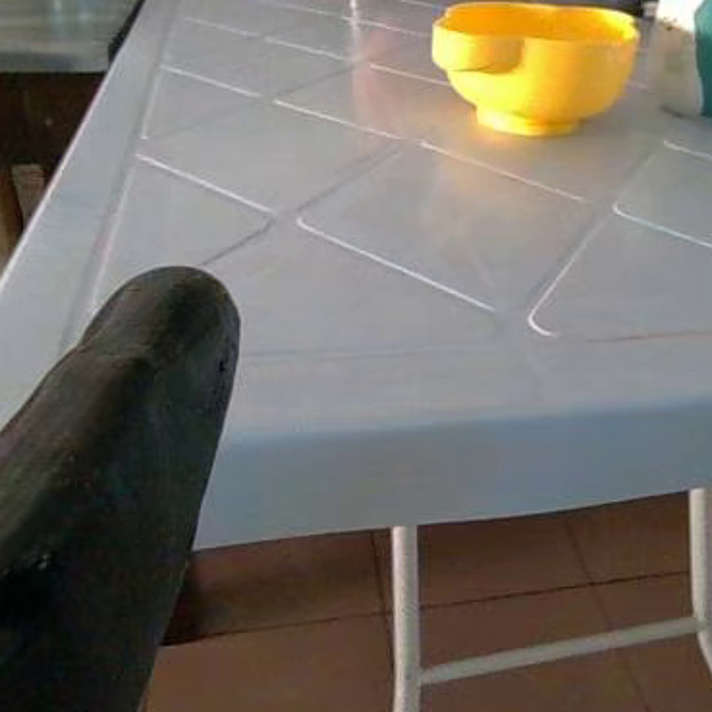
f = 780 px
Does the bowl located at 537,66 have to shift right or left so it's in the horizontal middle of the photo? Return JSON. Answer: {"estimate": "left"}
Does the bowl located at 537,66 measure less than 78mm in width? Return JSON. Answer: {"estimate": false}
